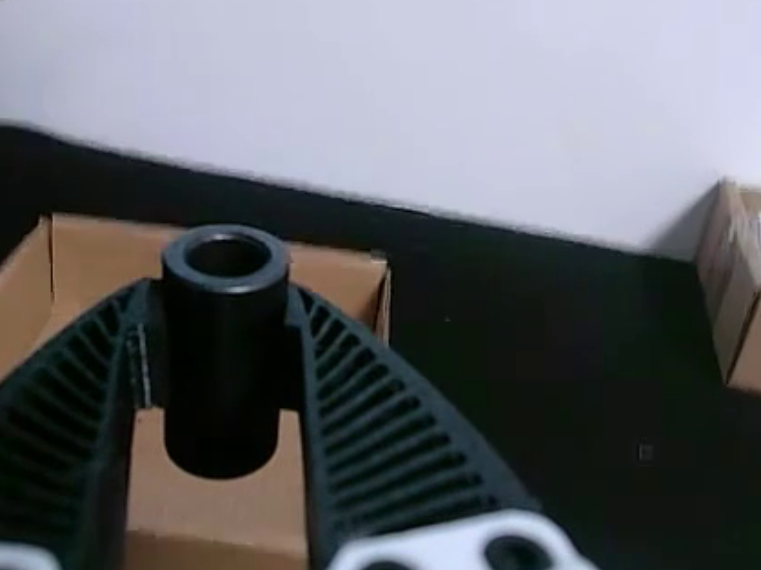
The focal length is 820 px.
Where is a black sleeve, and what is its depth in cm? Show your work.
Pixel: (222, 367)
Edge pixels: (225, 226), (225, 478)
Apparent span = 478 − 226 = 252 px
Real span ≈ 4.1 cm
Depth = focal length × real span ÷ apparent span = 820 × 4.1 ÷ 252 = 13.3 cm
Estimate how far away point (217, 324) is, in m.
0.121
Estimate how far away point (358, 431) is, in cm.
9.6
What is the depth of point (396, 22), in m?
0.461
